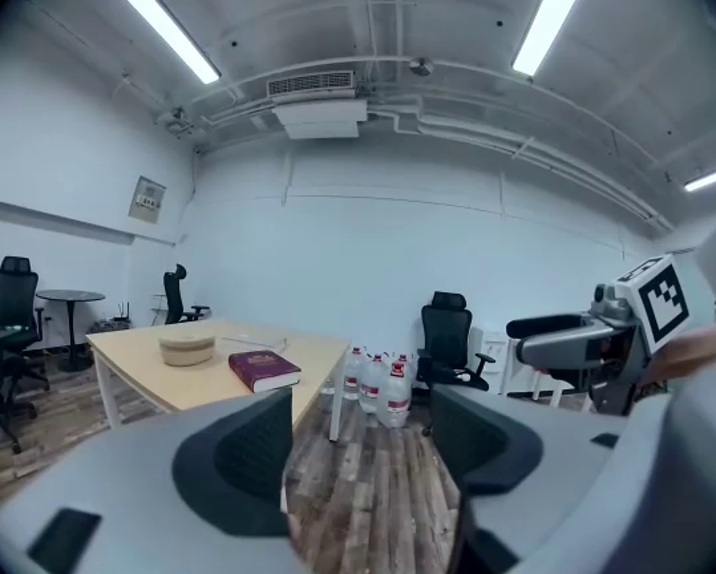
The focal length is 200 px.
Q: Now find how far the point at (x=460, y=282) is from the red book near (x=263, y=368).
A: approx. 6.6 ft
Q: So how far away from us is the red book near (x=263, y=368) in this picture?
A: approx. 1.8 ft
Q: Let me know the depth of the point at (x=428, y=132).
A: approx. 5.4 ft
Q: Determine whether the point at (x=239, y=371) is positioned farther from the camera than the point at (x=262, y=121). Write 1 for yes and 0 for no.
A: 0
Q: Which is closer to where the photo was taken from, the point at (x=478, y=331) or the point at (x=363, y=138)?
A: the point at (x=478, y=331)
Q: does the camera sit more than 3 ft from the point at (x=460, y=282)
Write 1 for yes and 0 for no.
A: 1
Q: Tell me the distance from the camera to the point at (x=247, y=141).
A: approx. 7.7 ft
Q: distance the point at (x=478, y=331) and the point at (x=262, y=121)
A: approx. 11.9 ft
